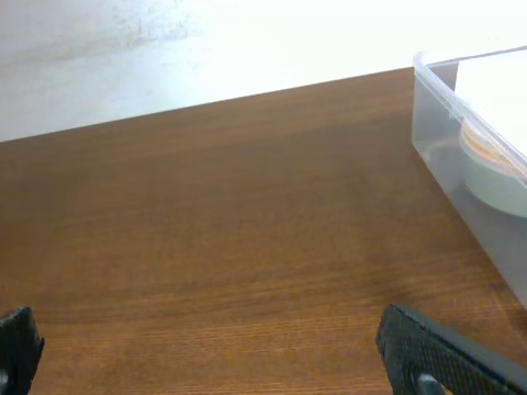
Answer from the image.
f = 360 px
**Question:** How far is the container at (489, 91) from the end effector fingertips in metres? Digits only.
**Answer:** 0.418

